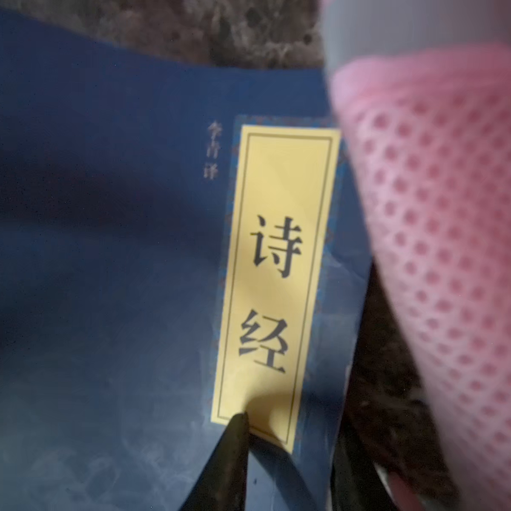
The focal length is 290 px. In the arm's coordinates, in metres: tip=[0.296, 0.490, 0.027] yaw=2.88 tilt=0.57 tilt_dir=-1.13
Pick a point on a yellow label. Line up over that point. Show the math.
Yellow label: at (288, 158)
Going straight down, the gripper lands at: (282, 428)
Error right in the picture: about 0.006 m
Error up in the picture: about 0.079 m
Picture right, in the arm's axes = (cos(yaw), sin(yaw)) = (cos(2.88), sin(2.88)) = (-0.966, 0.259)
Picture up, in the arm's axes = (-sin(yaw), cos(yaw)) = (-0.259, -0.966)
Move = error right * picture right + error up * picture up = 0.006 * (-0.966, 0.259) + 0.079 * (-0.259, -0.966) = (-0.026, -0.075) m
Target = tip + move = (0.296, 0.490) + (-0.026, -0.075) = (0.270, 0.415) m
Distance to move = sqrt((-0.026)^2 + (-0.075)^2) = 0.079 m
Lined up already (within 0.02 m)? 0.079 >= 0.02, so no
